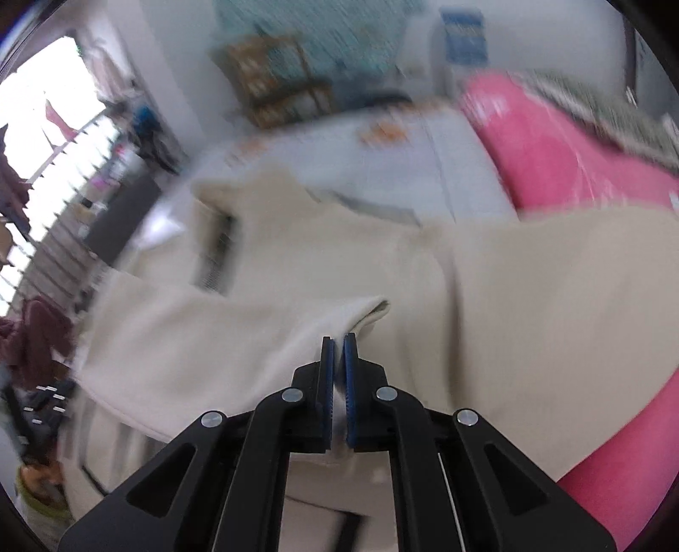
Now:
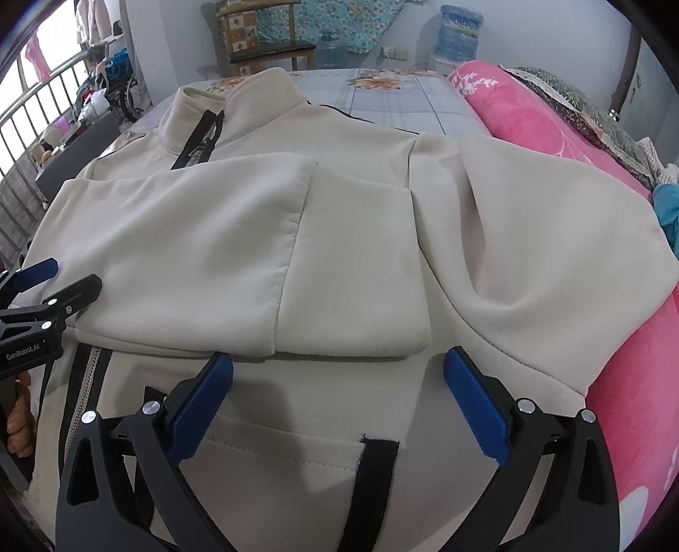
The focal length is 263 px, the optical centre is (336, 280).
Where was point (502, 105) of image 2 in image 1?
[514, 138]
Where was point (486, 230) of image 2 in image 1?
[463, 349]
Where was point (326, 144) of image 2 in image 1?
[331, 246]
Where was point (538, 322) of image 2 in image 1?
hidden
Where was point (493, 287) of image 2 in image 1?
hidden
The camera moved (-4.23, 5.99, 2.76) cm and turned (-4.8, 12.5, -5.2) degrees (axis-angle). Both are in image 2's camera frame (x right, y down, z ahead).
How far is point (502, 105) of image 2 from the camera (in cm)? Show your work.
In image 1: (514, 138)
Lens distortion: too large to triangulate
Estimated depth: about 26.0 cm
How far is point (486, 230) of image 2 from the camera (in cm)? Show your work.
In image 1: (463, 349)
Lens distortion: too large to triangulate
Estimated depth: about 12.2 cm
